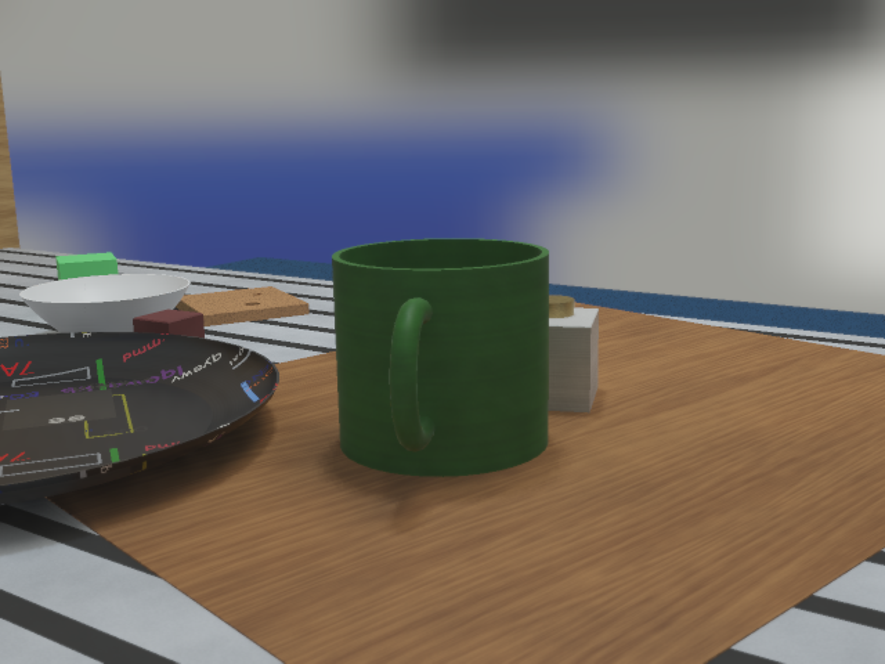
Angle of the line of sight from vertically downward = 77°
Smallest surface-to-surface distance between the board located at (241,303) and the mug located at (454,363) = 0.250 metres
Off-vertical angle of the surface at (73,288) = 34°
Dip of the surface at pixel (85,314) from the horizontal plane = 53°
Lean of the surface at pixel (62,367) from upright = 68°
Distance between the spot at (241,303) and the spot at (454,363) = 0.366 metres
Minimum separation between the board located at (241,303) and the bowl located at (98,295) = 0.024 metres
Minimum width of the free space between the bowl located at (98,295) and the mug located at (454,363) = 0.205 metres
